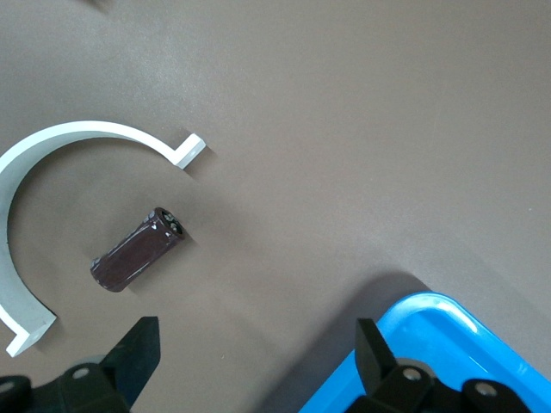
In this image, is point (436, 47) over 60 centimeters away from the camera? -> nope
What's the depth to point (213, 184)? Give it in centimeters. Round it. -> Estimated at 25 centimeters.
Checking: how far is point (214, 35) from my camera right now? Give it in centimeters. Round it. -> That's 25 centimeters.
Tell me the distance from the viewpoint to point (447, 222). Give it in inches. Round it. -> 10 inches, roughly.
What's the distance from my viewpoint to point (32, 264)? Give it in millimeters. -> About 249 millimeters from the camera.
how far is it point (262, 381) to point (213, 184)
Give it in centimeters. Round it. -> About 16 centimeters, straight-line.
